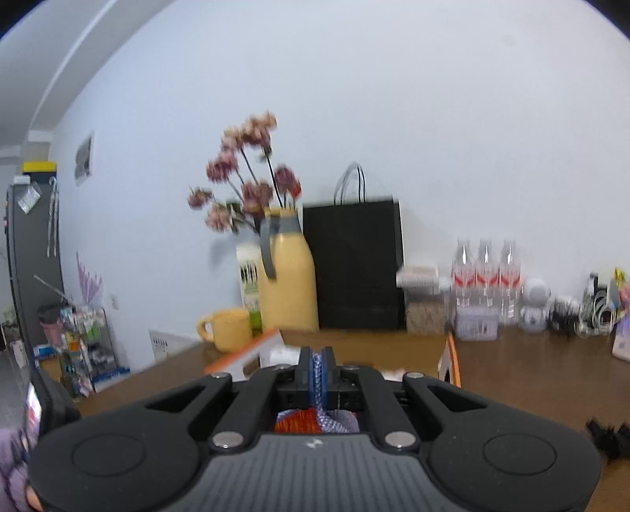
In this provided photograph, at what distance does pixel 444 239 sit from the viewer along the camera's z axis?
0.717 meters

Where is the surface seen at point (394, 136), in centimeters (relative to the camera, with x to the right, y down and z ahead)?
(21.8, -40.7, 71.6)

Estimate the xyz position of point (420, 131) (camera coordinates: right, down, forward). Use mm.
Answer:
(286, -415, 683)

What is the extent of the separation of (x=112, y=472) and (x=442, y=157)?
82.8 cm

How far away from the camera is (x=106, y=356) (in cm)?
158.5

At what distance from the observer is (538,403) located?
1.027 feet

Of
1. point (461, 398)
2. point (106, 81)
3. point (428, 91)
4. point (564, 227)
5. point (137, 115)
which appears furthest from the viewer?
point (106, 81)

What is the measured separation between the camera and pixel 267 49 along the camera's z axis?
809 millimetres

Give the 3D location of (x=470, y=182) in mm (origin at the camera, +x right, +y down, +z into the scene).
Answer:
(405, -266, 657)

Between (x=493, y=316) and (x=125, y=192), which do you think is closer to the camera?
(x=493, y=316)

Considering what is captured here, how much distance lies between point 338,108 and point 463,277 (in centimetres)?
59.8

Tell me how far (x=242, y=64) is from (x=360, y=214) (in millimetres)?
789

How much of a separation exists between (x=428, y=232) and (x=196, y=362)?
654 millimetres

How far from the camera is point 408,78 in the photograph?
2.160 feet

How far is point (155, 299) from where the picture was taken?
1.264 meters

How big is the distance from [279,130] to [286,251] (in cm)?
47.7

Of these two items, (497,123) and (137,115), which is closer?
(497,123)

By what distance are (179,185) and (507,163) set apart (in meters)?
1.175

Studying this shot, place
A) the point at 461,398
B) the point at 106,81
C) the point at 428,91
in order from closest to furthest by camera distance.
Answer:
the point at 461,398
the point at 428,91
the point at 106,81

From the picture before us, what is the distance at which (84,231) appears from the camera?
1.561 meters

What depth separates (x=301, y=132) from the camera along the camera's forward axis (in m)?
0.825

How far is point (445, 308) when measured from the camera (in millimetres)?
625

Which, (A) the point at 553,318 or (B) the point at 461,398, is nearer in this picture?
(B) the point at 461,398
